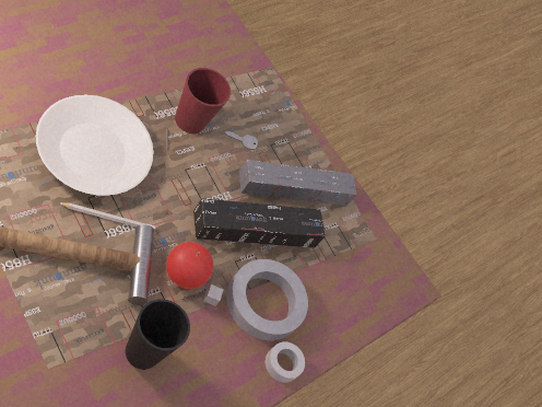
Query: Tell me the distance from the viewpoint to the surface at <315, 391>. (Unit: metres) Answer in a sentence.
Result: Judging by eye, the surface at <315, 391> is 1.9 meters from the camera.
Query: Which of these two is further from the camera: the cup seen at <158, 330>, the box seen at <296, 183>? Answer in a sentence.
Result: Checking the cup seen at <158, 330> against the box seen at <296, 183>, the farther from the camera turns out to be the box.
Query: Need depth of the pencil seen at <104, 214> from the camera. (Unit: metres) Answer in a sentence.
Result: The range from the camera to the pencil seen at <104, 214> is 1.2 meters.
